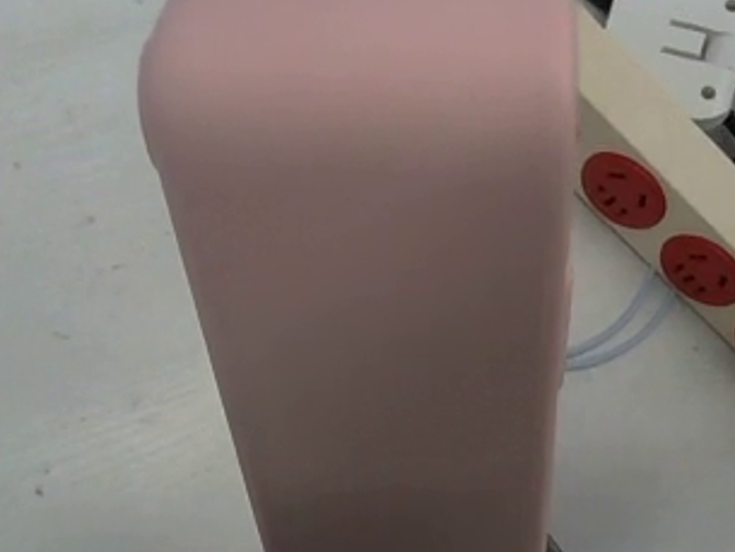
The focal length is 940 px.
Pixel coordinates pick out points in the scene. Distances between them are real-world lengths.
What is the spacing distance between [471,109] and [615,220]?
0.32m

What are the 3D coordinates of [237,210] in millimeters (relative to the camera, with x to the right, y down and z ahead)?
(-9, -4, 70)

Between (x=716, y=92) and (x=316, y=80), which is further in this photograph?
(x=716, y=92)

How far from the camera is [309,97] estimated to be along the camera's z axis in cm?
6.6

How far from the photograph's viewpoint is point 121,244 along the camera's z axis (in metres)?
0.33

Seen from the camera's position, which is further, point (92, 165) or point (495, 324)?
point (92, 165)

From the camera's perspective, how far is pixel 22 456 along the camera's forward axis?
0.30m

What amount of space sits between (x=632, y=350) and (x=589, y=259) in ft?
0.13

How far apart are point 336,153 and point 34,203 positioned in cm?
27.7

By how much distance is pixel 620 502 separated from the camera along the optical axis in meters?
0.35

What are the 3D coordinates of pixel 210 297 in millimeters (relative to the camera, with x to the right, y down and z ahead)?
(-12, 2, 76)

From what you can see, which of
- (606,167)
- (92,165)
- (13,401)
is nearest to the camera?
(13,401)

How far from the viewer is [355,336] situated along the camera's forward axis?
7.6cm

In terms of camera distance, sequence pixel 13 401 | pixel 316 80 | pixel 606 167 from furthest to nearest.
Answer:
pixel 606 167 > pixel 13 401 > pixel 316 80

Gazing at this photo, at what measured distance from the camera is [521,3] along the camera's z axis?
68mm

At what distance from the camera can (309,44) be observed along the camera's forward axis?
0.07 meters

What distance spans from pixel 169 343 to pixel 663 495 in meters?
0.19

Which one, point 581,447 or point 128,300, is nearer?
point 128,300

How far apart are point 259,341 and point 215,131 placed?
0.02m

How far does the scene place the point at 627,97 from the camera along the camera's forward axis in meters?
0.34

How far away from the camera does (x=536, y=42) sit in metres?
0.07

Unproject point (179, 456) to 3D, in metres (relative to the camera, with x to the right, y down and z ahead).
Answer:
(-0.060, 0.059, 0.309)

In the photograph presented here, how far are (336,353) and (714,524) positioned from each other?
32.5 centimetres
